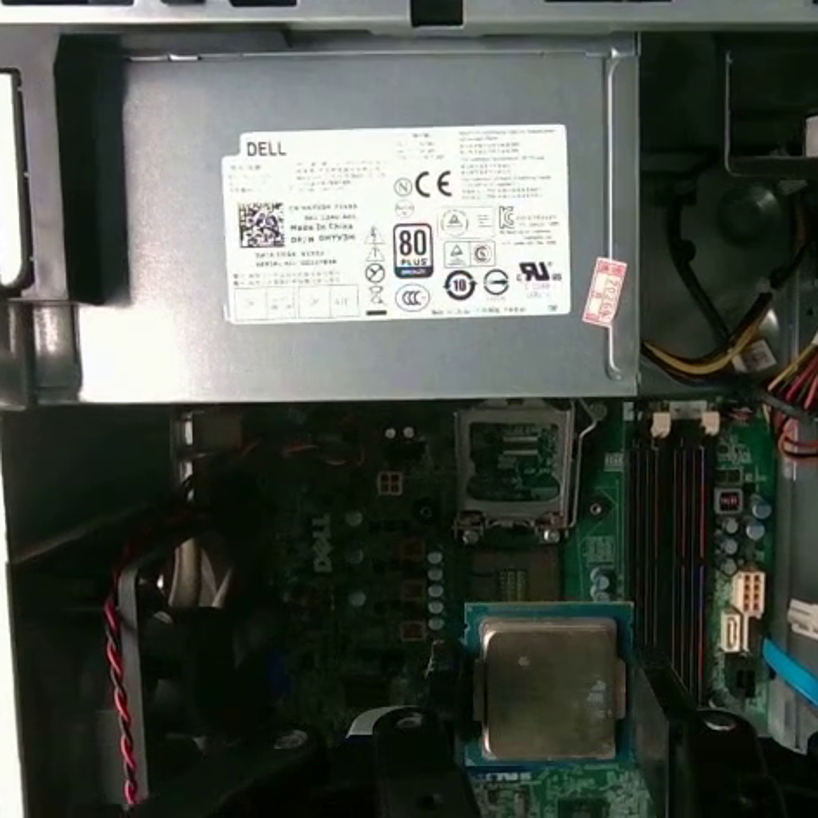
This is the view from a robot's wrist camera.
Measure longest side of the grey power supply at (349, 229). (Unit: m)
=> ~0.119 meters
gripper aperture needed for the grey power supply at (349, 229) (m)?
=> ~0.078 meters
Which has the larger distance to the camera, the grey power supply at (349, 229) or the green motherboard at (366, 522)?
=> the green motherboard
